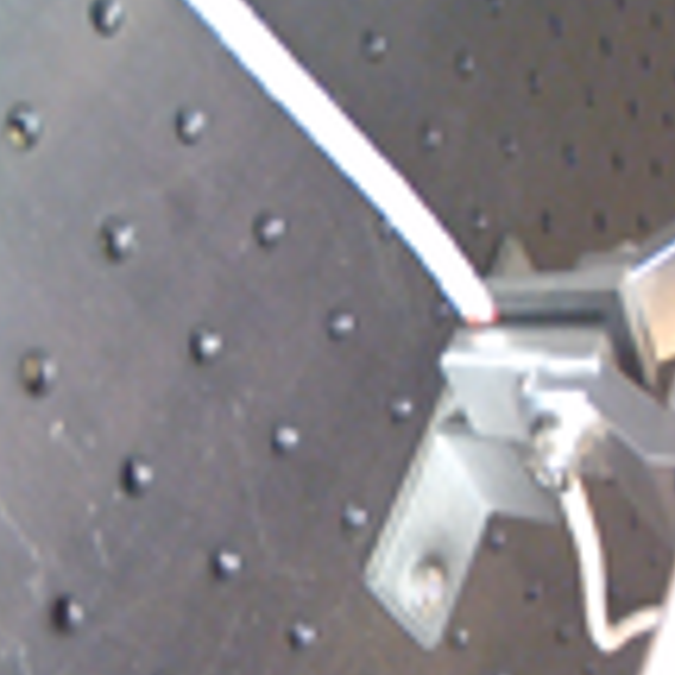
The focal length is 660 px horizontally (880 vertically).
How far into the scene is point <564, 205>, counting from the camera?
20.5 centimetres
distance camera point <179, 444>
12.6 centimetres
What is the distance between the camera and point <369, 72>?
15.7 centimetres
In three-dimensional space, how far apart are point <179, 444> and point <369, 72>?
8.1 centimetres
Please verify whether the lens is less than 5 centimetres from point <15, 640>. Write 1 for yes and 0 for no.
0
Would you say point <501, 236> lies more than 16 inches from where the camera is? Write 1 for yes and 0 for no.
0
